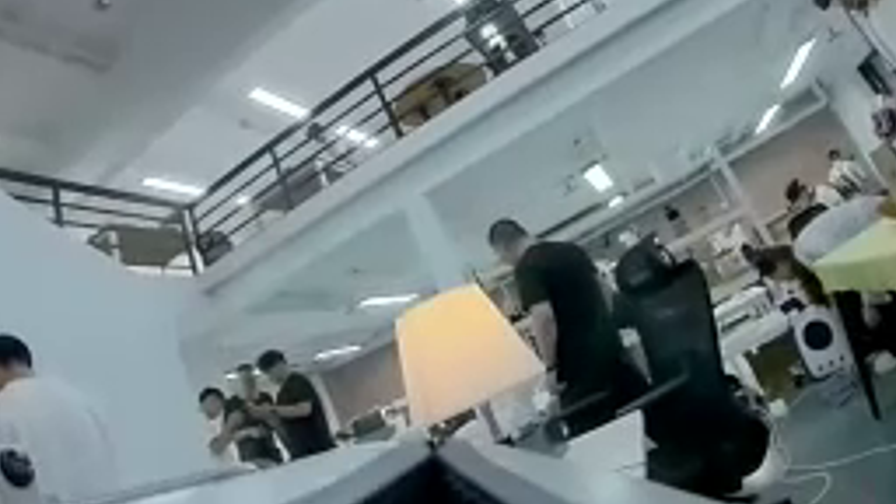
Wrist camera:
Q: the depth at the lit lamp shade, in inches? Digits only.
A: 28.0
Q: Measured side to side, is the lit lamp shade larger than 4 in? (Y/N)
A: Y.
